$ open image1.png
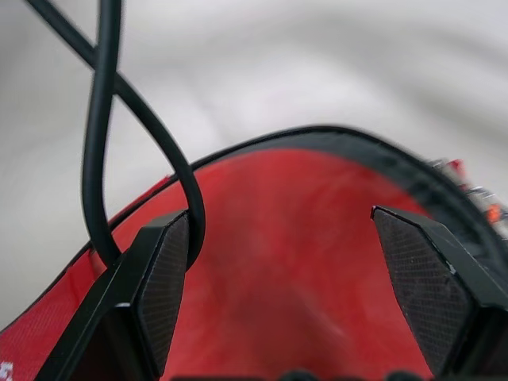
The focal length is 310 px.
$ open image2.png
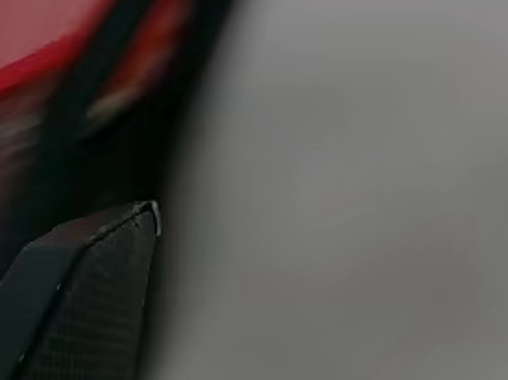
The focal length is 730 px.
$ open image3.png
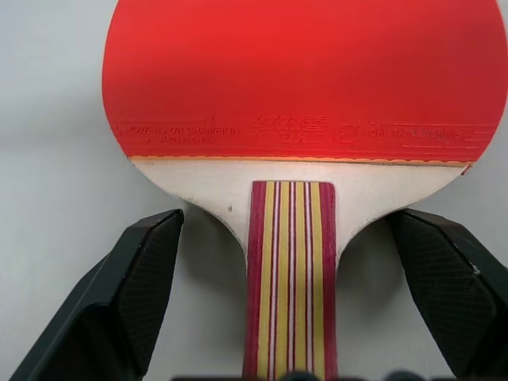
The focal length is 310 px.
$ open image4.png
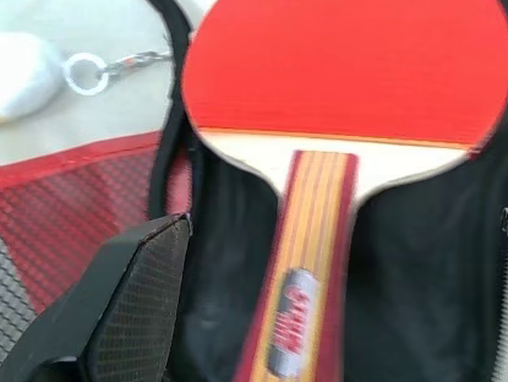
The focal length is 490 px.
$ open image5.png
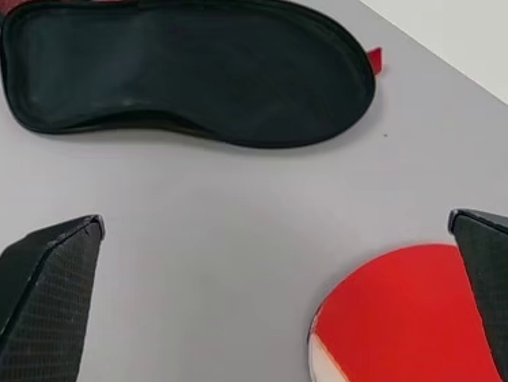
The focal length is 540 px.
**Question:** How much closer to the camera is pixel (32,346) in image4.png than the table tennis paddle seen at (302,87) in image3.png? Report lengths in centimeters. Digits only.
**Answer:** 3.6

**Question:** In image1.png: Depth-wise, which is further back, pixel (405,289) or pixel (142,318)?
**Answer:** pixel (405,289)

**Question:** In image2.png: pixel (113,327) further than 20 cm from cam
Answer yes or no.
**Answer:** no

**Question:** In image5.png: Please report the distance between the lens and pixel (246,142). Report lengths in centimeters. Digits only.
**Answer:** 33.0

